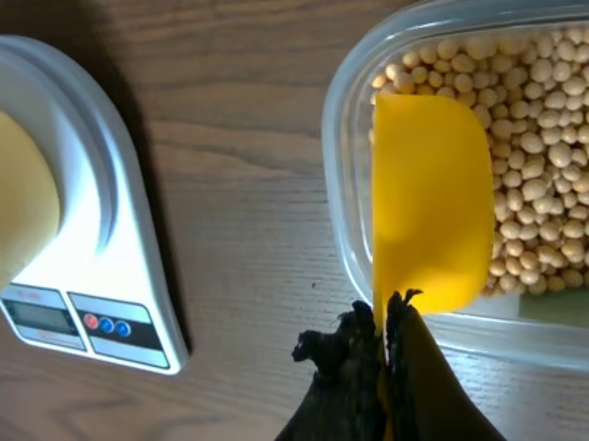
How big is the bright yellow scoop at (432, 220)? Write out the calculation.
Actual span ~ 5.4 cm
Opposite edges: (431, 95), (433, 312)
Span in the image = sqrt((433 - 431)**2 + (312 - 95)**2) = 217 px
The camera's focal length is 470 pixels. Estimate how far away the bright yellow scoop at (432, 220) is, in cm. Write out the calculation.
Distance from the camera = focal length * actual span / span in the image = 470 * 5.4 / 217 = 11.7 cm
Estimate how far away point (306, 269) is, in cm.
26.6
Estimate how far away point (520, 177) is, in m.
0.161
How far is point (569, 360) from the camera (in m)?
0.152
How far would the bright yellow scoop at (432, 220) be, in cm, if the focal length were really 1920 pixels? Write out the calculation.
Distance from the camera = focal length * actual span / span in the image = 1920 * 5.4 / 217 = 47.8 cm
